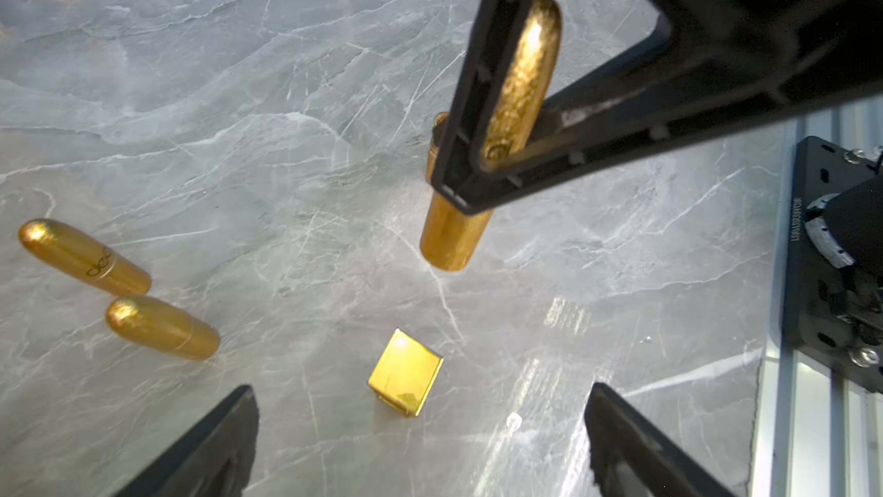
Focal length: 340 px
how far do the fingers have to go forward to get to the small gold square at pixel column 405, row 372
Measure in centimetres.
3 cm
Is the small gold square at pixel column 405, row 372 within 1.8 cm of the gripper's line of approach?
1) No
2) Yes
1
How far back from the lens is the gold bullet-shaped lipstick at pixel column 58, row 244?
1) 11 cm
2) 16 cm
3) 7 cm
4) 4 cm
2
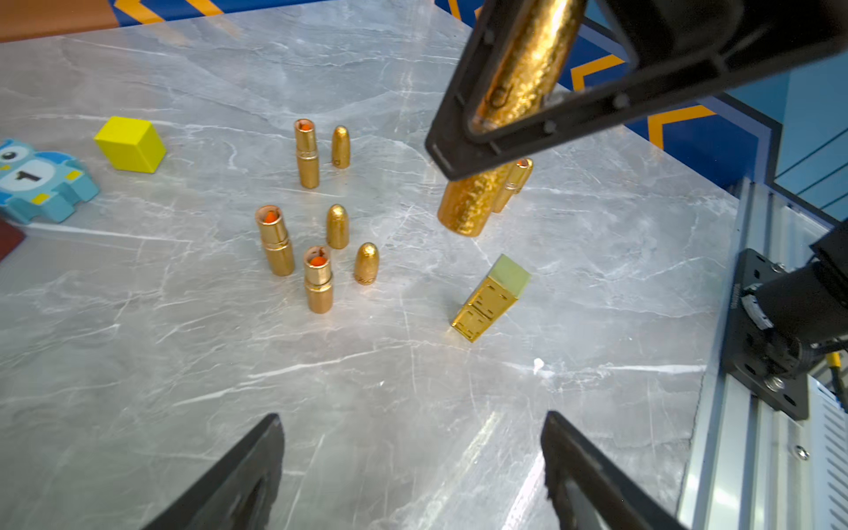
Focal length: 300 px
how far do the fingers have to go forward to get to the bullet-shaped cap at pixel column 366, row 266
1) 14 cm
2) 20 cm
1
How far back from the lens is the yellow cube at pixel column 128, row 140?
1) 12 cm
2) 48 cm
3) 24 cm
3
